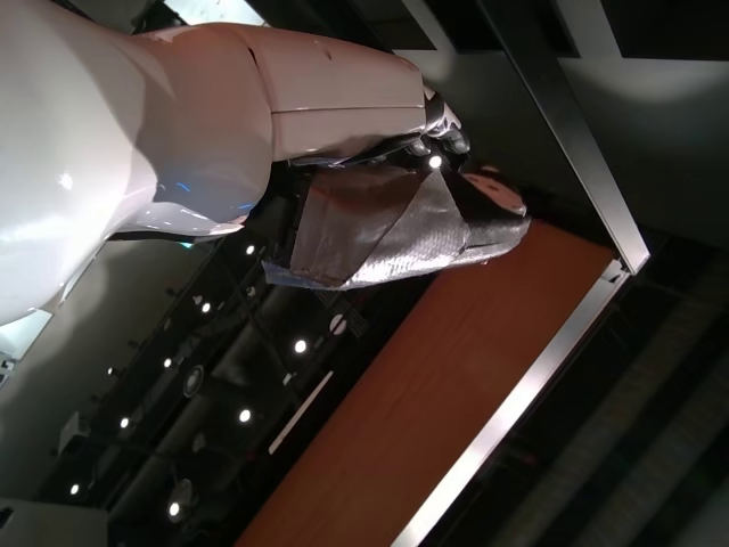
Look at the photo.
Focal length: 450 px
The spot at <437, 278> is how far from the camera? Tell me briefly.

From the viewpoint of this photo, the spot at <437, 278> is 0.79 m away.

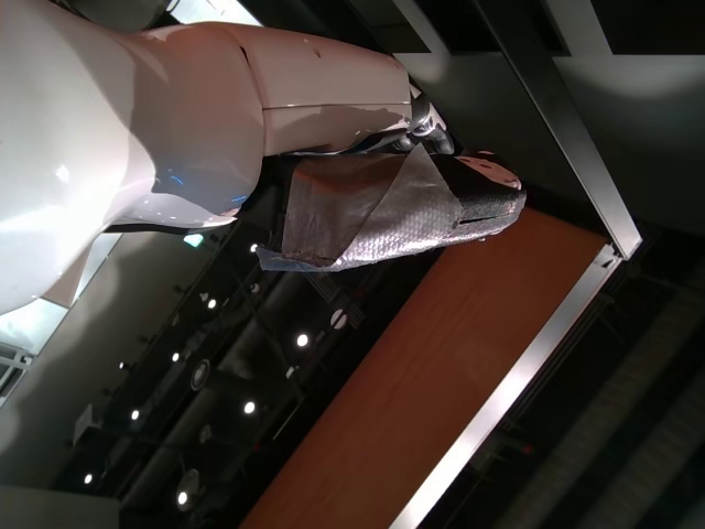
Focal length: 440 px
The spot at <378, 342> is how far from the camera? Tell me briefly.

From the viewpoint of this photo, the spot at <378, 342> is 0.79 m away.

